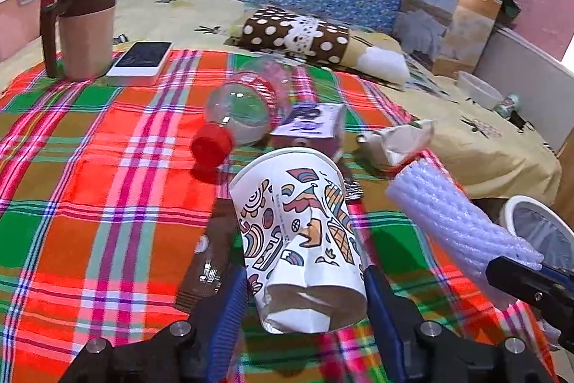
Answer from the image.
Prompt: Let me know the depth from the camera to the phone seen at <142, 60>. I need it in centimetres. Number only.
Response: 32.6

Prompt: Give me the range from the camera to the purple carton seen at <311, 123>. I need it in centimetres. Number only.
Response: 24.4

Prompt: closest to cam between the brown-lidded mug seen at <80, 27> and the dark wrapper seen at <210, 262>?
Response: dark wrapper

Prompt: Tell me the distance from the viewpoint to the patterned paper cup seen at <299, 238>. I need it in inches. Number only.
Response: 4.2

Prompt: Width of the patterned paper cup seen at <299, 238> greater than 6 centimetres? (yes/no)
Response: no

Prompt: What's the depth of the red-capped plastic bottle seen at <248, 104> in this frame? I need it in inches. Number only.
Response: 9.2

